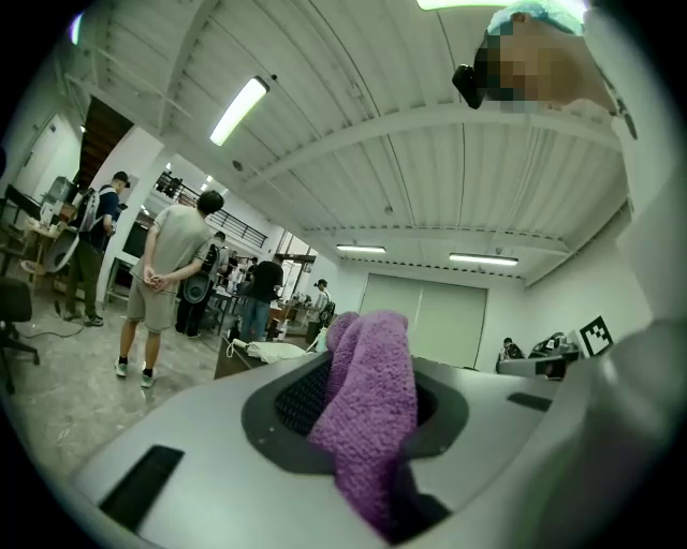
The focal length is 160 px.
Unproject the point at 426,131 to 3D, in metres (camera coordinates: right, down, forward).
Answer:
(0.750, -1.325, 1.124)

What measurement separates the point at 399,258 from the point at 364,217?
1929 millimetres

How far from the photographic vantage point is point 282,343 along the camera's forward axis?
4.241ft

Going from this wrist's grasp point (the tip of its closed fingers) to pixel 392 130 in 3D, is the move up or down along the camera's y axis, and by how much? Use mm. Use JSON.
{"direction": "up", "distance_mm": 1301}

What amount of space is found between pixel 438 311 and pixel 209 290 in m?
4.876

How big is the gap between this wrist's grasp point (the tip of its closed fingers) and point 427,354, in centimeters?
467.5

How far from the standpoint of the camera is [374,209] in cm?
260.3

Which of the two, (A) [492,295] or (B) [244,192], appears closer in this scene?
(B) [244,192]

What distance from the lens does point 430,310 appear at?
4022 mm

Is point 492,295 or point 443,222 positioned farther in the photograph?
point 492,295

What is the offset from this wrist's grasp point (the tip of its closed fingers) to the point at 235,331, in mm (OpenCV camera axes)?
(-748, 340, 824)

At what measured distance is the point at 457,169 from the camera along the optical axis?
138.5 centimetres

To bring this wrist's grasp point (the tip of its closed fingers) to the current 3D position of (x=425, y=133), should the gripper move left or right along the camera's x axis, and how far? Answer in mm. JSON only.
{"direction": "right", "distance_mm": 740}

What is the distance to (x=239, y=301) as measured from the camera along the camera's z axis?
3302 millimetres

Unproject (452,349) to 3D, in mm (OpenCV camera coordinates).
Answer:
(2693, 1918, 3457)

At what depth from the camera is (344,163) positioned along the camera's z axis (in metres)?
1.828

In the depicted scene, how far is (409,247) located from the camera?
346.5 centimetres

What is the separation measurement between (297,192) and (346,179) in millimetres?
1037

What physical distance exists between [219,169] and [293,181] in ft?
4.918

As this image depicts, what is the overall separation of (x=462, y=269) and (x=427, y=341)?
2.089m

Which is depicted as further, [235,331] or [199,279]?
[199,279]

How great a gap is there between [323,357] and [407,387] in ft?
0.174

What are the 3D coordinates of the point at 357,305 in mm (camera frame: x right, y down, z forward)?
(377, 989, 4988)

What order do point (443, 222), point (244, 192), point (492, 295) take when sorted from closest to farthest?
1. point (443, 222)
2. point (244, 192)
3. point (492, 295)

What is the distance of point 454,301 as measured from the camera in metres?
3.782

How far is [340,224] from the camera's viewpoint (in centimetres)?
345.9

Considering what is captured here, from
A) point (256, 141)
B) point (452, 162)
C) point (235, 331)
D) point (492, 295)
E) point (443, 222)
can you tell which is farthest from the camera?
point (492, 295)
